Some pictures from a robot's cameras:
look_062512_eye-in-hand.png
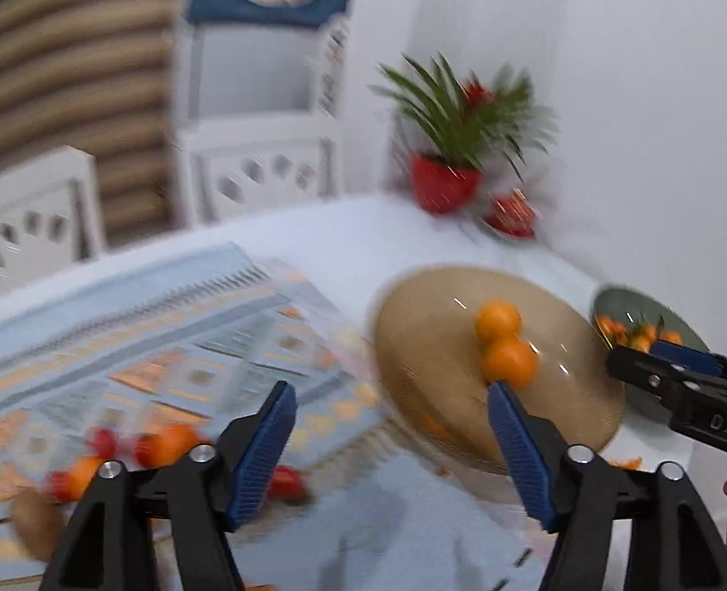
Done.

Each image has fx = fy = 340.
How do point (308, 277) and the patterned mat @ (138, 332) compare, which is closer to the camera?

the patterned mat @ (138, 332)

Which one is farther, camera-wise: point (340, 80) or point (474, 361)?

point (340, 80)

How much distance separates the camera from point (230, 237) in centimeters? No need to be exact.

53 cm

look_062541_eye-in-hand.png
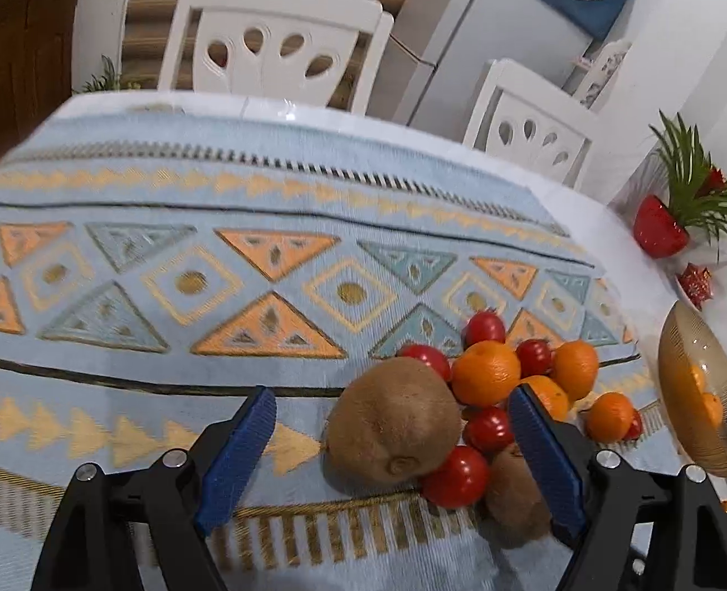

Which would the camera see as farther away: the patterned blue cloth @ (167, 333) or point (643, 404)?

point (643, 404)

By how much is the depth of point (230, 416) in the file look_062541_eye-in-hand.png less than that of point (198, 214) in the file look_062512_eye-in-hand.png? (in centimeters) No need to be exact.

45 cm

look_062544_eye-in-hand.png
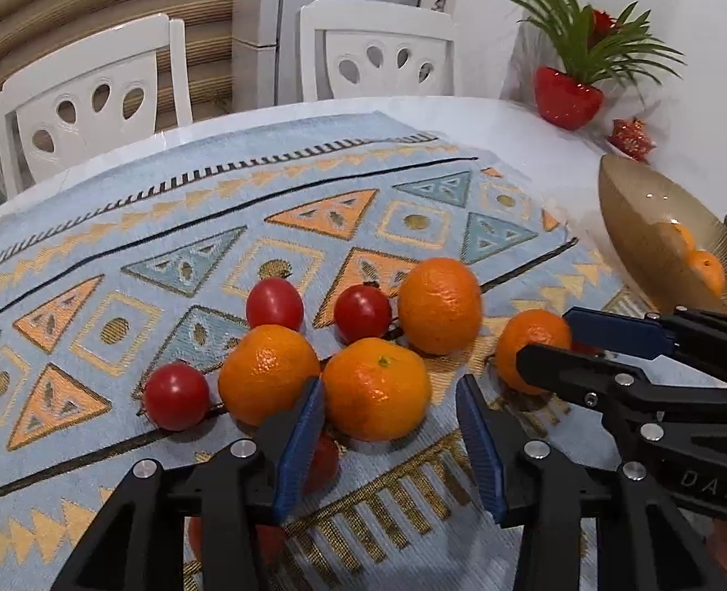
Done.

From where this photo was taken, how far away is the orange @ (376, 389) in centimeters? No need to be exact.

12 cm

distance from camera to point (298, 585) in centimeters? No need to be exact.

9 cm

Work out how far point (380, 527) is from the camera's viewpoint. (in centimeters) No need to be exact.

11 cm

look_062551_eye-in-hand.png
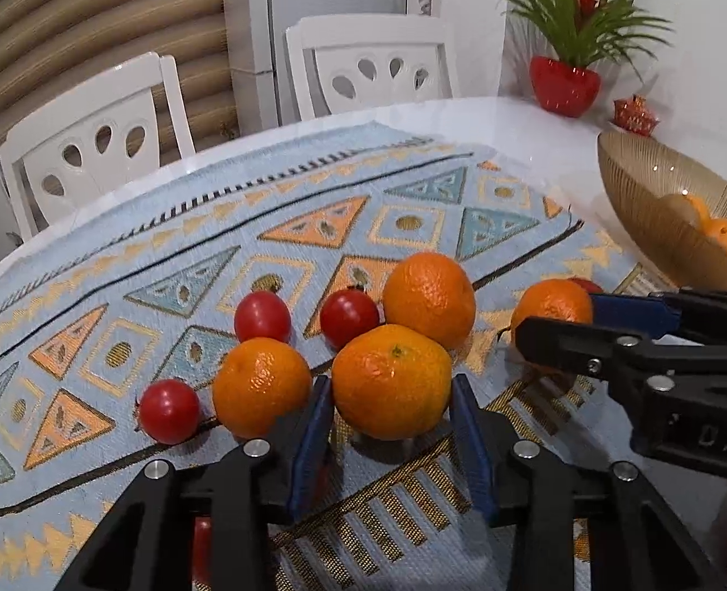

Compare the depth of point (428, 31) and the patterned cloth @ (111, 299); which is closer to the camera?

the patterned cloth @ (111, 299)

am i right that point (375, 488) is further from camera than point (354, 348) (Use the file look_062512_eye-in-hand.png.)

nope

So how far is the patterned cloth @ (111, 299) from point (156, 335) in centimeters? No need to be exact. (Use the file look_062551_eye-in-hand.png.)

6 cm

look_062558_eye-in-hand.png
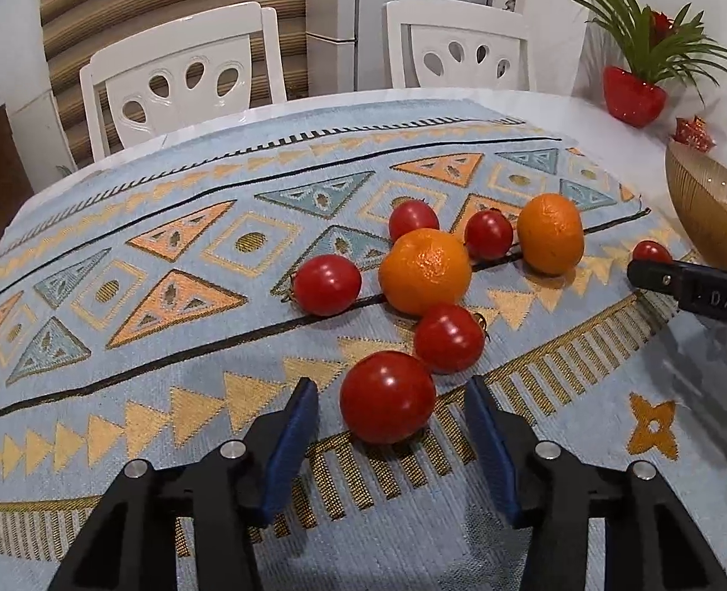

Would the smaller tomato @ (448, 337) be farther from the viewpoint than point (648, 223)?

nope

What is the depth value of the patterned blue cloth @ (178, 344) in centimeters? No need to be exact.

15 cm

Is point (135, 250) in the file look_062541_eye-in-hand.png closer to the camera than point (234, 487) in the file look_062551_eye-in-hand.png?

nope

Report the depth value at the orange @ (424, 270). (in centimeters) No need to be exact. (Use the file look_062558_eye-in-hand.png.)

14 cm

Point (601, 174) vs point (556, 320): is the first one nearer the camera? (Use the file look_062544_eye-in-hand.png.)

nope

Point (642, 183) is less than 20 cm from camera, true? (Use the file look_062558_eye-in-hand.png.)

nope

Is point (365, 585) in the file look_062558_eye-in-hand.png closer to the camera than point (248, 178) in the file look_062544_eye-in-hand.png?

yep

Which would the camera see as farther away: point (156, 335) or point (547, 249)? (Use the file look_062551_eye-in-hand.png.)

point (547, 249)

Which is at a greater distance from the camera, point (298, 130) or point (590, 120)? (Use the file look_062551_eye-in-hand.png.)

point (590, 120)

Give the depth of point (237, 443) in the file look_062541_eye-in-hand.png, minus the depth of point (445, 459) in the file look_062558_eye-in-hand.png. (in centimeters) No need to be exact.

-3 cm

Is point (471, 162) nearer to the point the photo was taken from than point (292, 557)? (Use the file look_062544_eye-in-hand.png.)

nope

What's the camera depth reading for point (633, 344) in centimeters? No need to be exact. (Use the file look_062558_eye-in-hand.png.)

14 cm

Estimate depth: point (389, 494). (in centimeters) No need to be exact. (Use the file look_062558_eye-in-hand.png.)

11 cm

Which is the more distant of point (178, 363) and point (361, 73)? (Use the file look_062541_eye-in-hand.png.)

point (361, 73)

